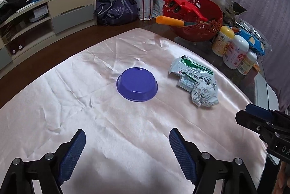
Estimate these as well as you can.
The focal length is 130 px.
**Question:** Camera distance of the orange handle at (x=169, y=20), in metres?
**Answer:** Looks like 0.266 metres.

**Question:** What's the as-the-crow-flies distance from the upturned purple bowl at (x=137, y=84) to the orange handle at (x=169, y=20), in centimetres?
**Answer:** About 19.7 centimetres.

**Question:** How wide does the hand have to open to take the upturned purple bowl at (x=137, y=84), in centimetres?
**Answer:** I'd put it at 7.7 centimetres.

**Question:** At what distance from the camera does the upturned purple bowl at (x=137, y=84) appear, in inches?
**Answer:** That's 8.6 inches.

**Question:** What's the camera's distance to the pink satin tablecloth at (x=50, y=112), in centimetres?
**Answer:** Maybe 19.3 centimetres.

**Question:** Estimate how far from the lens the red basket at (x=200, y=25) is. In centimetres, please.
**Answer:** Estimated at 26.3 centimetres.

